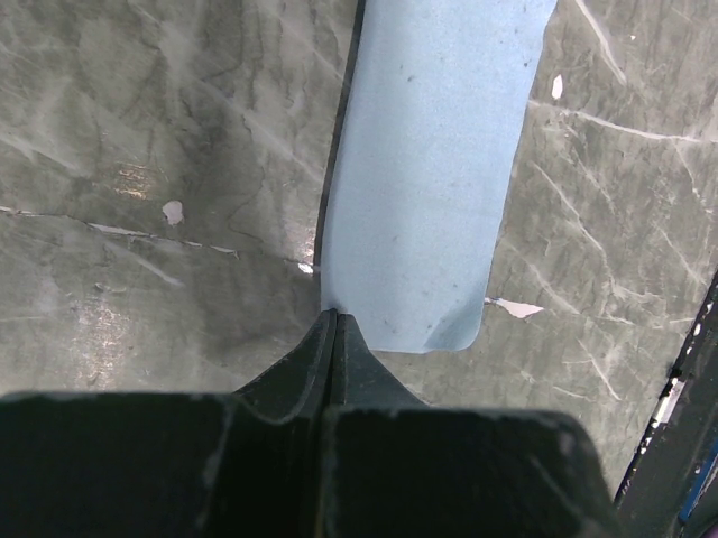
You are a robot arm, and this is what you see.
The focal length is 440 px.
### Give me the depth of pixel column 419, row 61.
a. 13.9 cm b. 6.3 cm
a

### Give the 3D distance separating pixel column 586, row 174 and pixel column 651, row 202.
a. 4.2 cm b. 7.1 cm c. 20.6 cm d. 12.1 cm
a

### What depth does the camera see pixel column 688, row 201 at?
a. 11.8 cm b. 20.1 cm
b

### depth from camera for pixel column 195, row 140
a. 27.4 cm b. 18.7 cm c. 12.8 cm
c

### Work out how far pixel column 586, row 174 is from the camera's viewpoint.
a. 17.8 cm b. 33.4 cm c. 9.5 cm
a

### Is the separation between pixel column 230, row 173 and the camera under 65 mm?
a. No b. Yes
a

